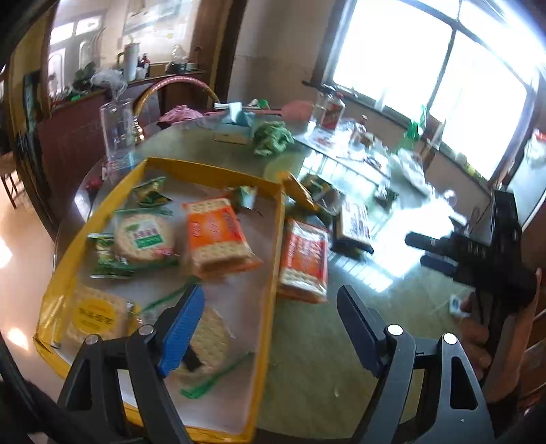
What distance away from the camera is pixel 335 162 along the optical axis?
532 millimetres

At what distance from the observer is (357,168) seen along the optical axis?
0.55 meters

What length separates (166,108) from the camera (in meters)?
1.15

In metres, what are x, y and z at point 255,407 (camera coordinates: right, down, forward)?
(-0.012, 0.135, 0.119)

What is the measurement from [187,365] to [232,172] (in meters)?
0.25

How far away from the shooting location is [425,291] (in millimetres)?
321

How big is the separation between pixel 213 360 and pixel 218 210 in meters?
0.16

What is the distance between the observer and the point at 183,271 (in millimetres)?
211

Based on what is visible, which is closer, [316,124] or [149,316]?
[149,316]

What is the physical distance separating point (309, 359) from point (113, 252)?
0.26 meters

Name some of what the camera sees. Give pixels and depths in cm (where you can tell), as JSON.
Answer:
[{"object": "yellow-label pack", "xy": [94, 316]}, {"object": "yellow tray", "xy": [218, 172], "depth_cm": 29.7}, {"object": "orange cracker pack", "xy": [218, 236], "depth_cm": 21.7}, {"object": "round green-label biscuit pack", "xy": [145, 241], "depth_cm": 20.6}, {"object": "desk", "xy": [307, 348], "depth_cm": 22.4}]

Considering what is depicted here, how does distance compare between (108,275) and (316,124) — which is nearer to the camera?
(108,275)

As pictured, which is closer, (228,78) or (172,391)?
(172,391)

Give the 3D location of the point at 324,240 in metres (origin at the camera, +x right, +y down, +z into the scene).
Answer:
(0.073, 0.014, 0.280)

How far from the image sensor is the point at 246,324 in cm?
19.3

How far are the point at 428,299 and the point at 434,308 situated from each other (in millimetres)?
24

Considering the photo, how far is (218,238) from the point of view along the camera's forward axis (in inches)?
8.44

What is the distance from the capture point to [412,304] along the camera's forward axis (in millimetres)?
296
